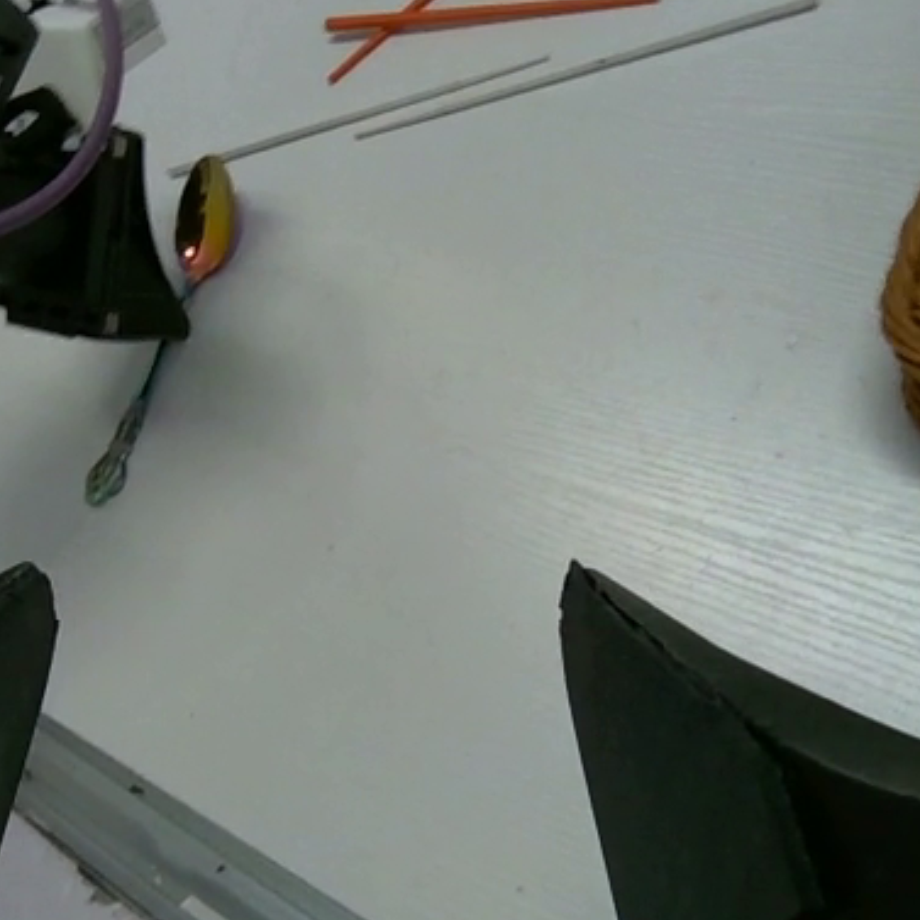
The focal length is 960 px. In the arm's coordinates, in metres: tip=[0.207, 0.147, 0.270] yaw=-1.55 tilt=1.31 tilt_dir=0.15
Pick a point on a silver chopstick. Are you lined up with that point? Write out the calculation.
Silver chopstick: at (811, 1)
Where the gripper would land if lowered straight down: (620, 756)
Gap right in the image ≈ 0.123 m
Gap up in the image ≈ 0.328 m
Image right, in the arm's axes = (cos(yaw), sin(yaw)) = (cos(-1.55), sin(-1.55)) = (0.021, -1.000)
Image up, in the arm's axes = (-sin(yaw), cos(yaw)) = (1.000, 0.021)
Move = gap right · image right + gap up · image up = 0.123 · (0.021, -1.000) + 0.328 · (1.000, 0.021) = (0.331, -0.116) m
Target = tip + move = (0.207, 0.147) + (0.331, -0.116) = (0.538, 0.031) m
Length of the move = √(0.331² + (-0.116)²) = 0.351 m
Lined up (within 0.02 m)? 0.351 ≥ 0.02, so no
